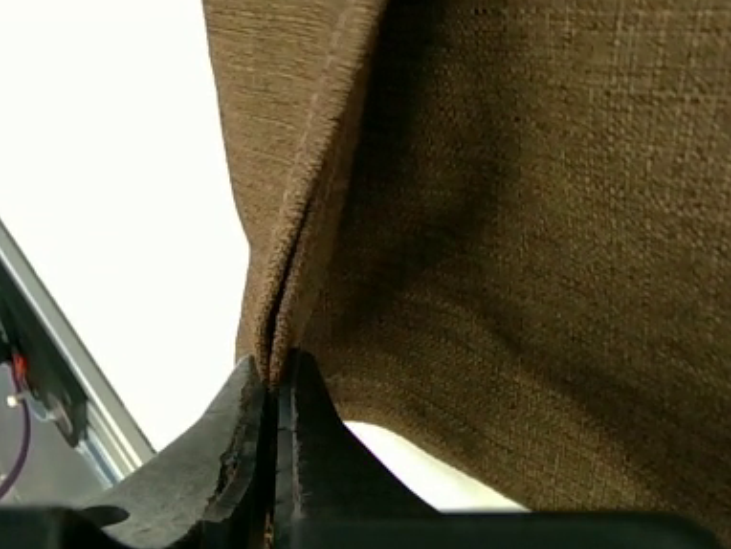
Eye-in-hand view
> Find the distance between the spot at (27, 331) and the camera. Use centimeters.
46.4cm
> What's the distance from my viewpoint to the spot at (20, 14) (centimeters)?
28.9cm
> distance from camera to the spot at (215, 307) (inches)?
9.9in
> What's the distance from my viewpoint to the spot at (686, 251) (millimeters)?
110mm
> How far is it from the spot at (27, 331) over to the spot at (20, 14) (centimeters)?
23.7cm
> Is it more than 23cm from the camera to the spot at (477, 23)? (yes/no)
no
